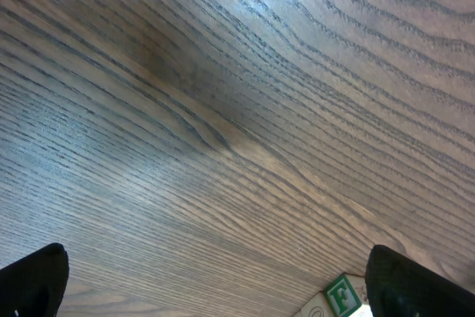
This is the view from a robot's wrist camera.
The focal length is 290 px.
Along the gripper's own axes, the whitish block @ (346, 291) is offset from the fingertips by 11.3 cm right, 13.3 cm down and 9.6 cm forward.
